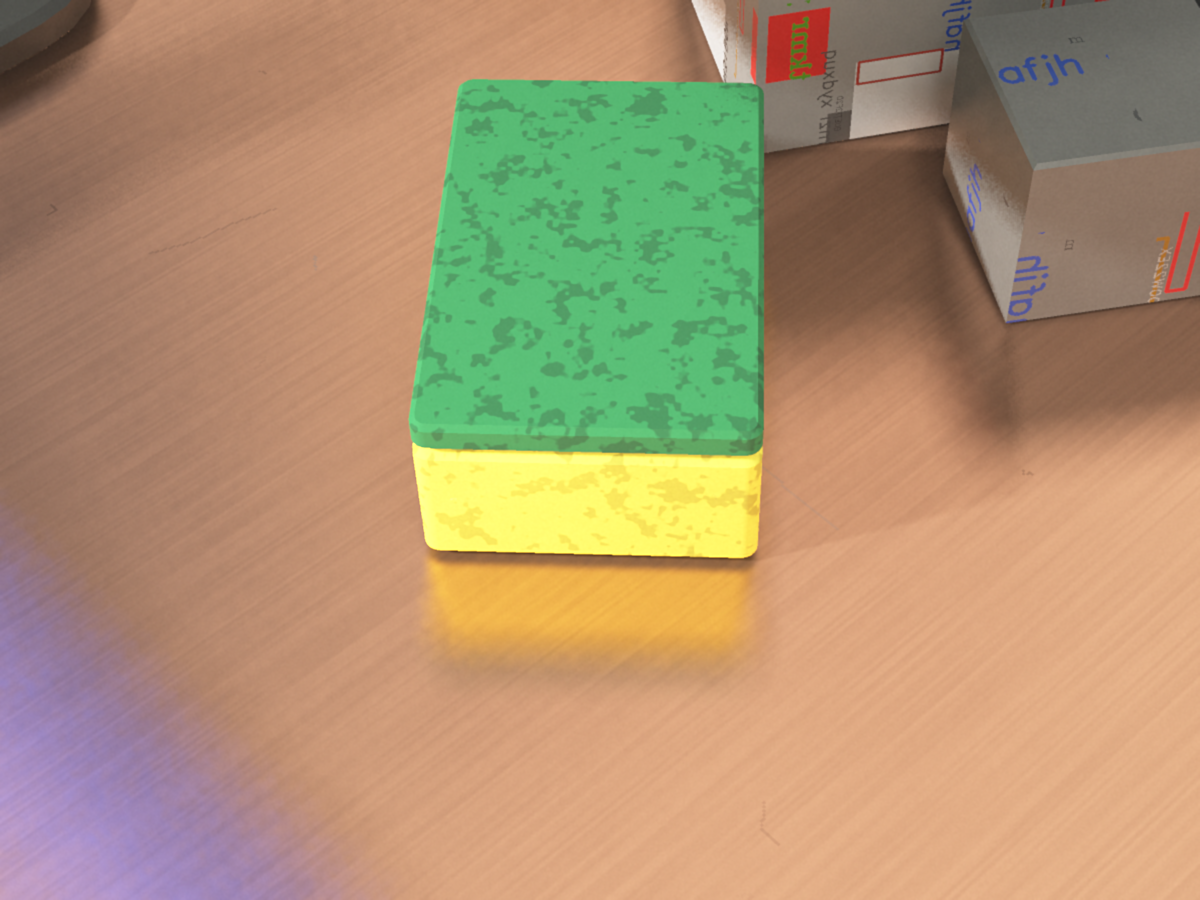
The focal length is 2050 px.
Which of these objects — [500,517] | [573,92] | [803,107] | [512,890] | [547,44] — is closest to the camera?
[512,890]

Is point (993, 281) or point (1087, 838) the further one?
point (993, 281)

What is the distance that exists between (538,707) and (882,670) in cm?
5.7

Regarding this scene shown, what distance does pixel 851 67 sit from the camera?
40.7 cm

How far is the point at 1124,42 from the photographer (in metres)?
0.379

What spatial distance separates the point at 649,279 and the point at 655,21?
0.119m

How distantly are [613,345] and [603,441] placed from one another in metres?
0.019

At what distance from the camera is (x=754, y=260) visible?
0.352 m

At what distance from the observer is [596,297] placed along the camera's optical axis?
0.347 metres

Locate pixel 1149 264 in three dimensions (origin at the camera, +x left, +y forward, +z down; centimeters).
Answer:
(-10.2, 38.1, -3.4)

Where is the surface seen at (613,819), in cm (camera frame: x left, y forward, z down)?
(-0.2, 32.0, 5.8)

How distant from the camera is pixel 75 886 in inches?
12.41

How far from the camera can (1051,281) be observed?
0.380 meters

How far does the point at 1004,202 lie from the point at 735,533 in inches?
3.33

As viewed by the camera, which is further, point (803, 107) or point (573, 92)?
point (803, 107)

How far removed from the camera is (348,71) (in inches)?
17.37

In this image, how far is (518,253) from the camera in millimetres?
355
